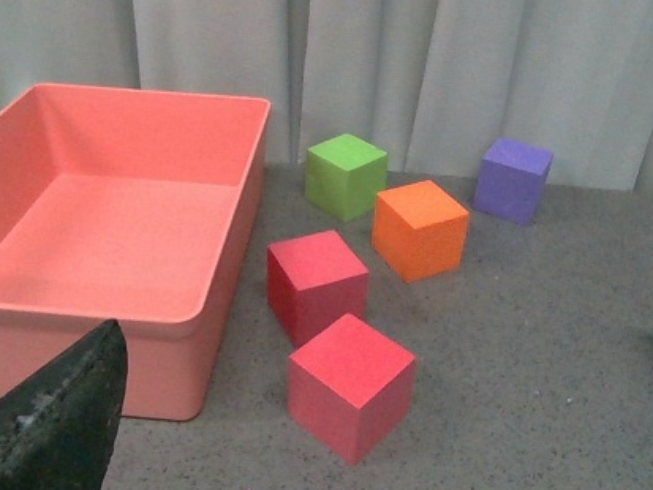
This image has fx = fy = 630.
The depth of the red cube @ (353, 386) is 38.6 centimeters.
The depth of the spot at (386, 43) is 67.6 centimeters.
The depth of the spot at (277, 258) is 48.6 centimeters.
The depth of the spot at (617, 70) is 64.1 centimeters.
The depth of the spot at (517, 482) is 40.6 centimeters.
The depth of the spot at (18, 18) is 69.9 centimeters.
